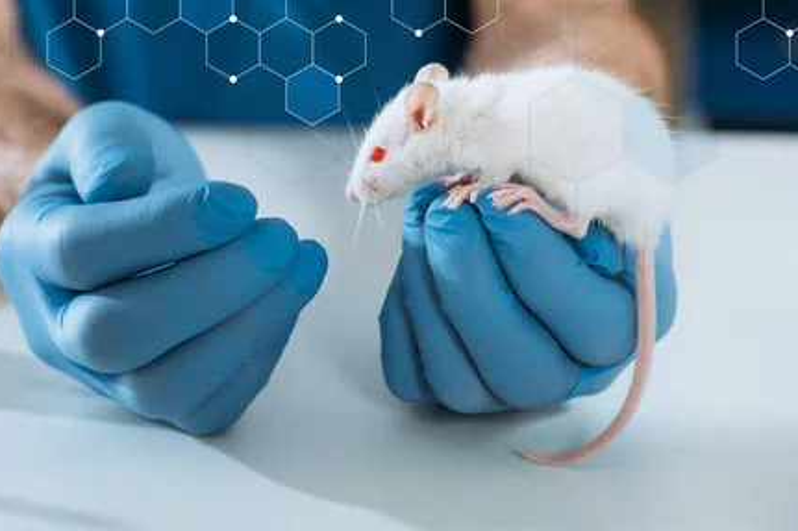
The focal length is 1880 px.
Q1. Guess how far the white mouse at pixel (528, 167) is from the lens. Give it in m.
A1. 0.616

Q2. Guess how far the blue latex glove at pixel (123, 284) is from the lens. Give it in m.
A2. 0.611

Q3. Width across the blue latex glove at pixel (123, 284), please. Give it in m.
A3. 0.103

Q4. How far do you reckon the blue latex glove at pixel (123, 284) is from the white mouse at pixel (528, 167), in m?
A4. 0.137

